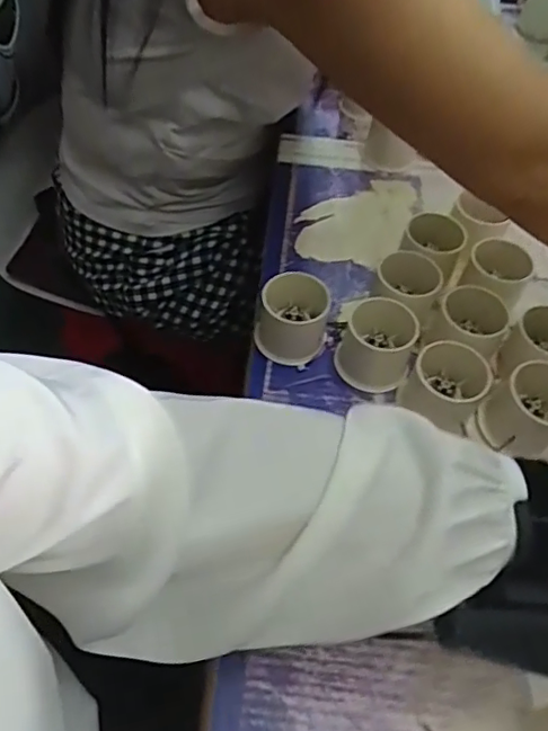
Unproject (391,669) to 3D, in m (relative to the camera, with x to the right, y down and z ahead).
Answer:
(0.067, 0.175, 0.374)

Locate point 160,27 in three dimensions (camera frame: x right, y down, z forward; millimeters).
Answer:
(-90, -270, 486)

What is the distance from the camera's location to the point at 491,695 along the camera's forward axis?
1.212ft

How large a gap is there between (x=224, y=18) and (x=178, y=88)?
8.4 centimetres

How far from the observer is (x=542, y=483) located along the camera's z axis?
1.071ft

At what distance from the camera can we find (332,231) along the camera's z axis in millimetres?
584

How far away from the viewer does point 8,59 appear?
733 millimetres

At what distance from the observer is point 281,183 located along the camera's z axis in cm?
63.2

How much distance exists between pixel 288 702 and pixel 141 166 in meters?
0.49

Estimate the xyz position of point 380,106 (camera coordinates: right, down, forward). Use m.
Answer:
(0.074, -0.182, 0.435)

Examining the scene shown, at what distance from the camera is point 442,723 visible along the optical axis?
0.36m

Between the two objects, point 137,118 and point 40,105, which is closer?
point 137,118

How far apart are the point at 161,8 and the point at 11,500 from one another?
0.41 metres

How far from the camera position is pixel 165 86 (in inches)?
21.63

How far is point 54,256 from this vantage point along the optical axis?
78.6cm

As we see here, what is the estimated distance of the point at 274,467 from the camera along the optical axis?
0.966 feet

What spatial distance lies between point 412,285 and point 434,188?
189 mm

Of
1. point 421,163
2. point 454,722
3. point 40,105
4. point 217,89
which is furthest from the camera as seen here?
point 40,105

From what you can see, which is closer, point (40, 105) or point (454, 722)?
point (454, 722)

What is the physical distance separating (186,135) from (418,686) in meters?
0.50

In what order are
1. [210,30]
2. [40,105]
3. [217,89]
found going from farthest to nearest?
[40,105] > [217,89] > [210,30]

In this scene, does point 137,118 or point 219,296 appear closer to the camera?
point 137,118

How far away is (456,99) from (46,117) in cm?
71.6
